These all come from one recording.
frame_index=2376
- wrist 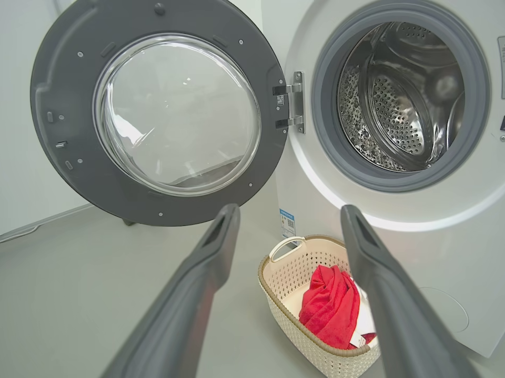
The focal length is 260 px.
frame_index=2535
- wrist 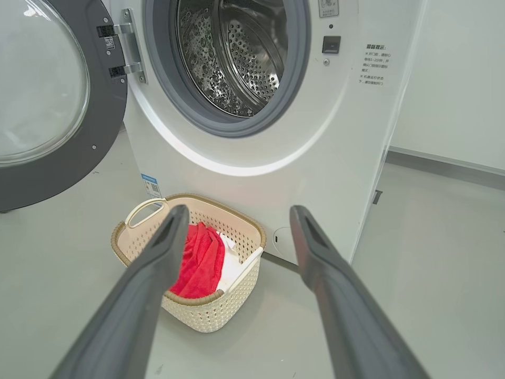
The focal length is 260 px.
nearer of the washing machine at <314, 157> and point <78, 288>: The washing machine at <314, 157>
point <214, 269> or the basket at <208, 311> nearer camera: The basket at <208, 311>
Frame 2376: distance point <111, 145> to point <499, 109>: 56.9 cm
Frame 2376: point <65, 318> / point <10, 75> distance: 76.4 cm
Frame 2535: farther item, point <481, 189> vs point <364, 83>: Point <481, 189>
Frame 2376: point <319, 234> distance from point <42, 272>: 88.2 cm
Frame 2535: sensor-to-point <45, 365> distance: 39.7 cm
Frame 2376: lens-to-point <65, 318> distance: 67.4 cm
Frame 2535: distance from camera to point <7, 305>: 49.4 cm
